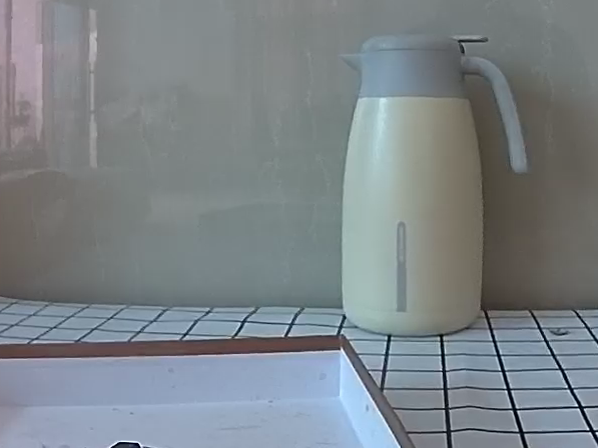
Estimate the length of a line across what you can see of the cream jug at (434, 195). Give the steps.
Physical span ~ 27.2 cm
Opposite edges: (434, 36), (434, 334)
Span in the image = 334 - 36 = 298 px
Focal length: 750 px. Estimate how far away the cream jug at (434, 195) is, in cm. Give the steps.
Depth = focal length * physical span / span in the image = 750 * 27.2 / 298 = 68.5 cm
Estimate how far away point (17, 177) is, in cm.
79.9
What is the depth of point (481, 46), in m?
0.757
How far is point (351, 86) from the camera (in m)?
0.772
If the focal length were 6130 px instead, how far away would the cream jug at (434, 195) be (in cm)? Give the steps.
Depth = focal length * physical span / span in the image = 6130 * 27.2 / 298 = 559.5 cm
